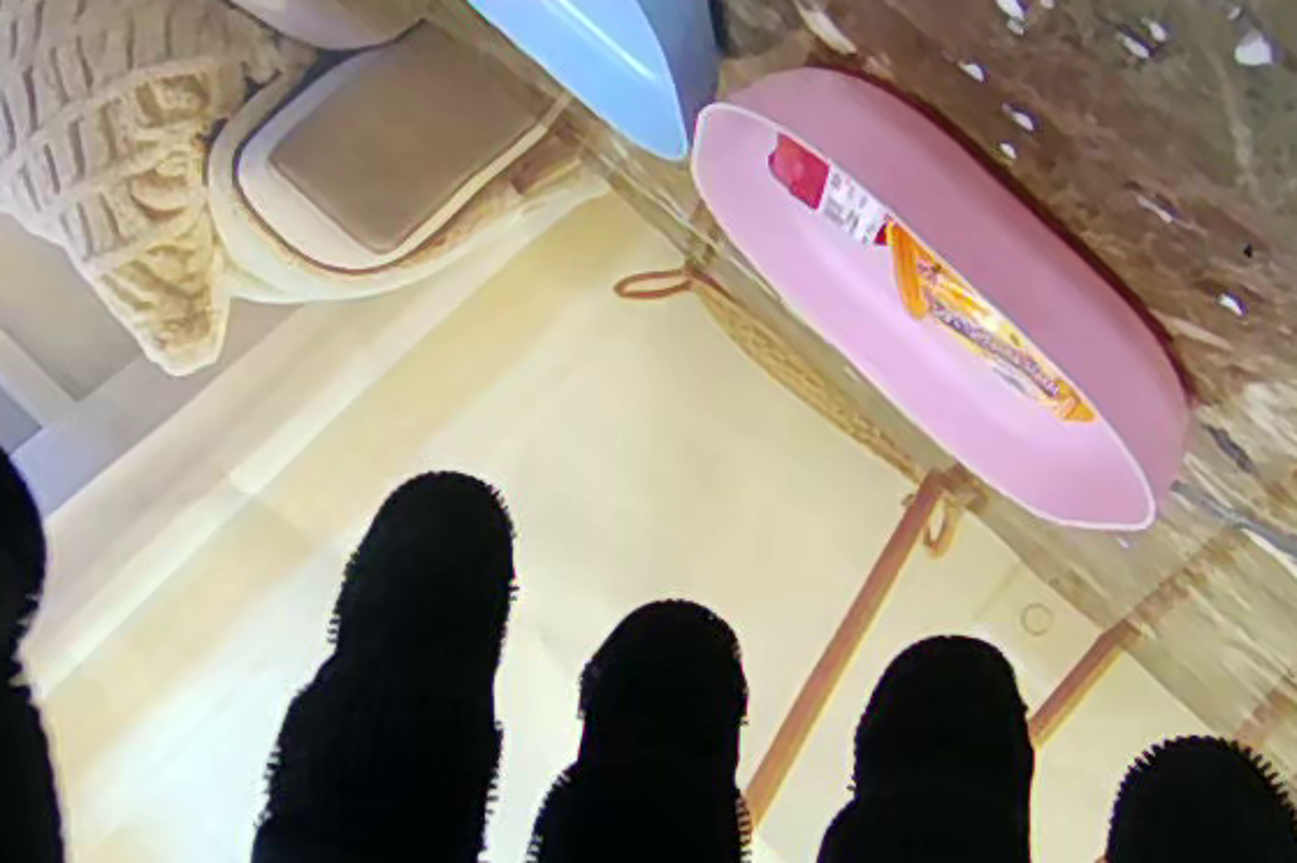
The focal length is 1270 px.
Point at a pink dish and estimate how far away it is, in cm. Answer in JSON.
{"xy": [1082, 474], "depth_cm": 30.8}
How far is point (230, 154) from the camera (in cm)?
61.1
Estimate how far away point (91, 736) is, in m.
0.56
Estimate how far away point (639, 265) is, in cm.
64.8
